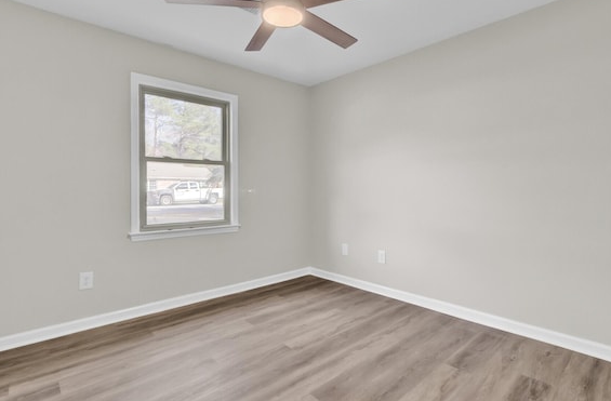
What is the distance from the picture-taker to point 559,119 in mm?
2224

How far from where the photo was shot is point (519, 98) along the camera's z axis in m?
2.41

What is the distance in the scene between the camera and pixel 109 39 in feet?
9.11

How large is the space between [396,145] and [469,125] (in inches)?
29.5

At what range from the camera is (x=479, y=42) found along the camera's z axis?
2.65 m

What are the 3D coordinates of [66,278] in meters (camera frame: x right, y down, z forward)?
(-1.87, 0.61, 2.63)

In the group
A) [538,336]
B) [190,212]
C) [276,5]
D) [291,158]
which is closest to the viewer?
[276,5]

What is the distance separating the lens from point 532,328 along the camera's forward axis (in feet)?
7.81

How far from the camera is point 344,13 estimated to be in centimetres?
250

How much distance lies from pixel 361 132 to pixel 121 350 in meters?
2.96

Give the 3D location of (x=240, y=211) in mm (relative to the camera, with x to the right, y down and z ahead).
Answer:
(-720, 121, 3667)

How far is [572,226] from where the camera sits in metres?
2.19

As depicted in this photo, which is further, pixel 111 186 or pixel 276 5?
pixel 111 186

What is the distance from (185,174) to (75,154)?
35.8 inches

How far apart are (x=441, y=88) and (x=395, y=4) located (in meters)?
0.90

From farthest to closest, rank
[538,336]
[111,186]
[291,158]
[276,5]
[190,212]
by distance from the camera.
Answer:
[291,158], [190,212], [111,186], [538,336], [276,5]

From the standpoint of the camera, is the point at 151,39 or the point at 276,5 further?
the point at 151,39

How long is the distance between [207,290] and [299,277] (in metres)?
1.20

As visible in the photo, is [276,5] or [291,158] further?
[291,158]

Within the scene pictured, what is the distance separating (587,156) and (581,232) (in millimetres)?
530

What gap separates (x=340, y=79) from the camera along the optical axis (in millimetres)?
3862

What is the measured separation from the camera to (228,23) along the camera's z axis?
2.68 metres

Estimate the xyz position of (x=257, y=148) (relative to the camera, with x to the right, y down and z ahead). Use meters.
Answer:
(-0.54, -0.60, 3.78)
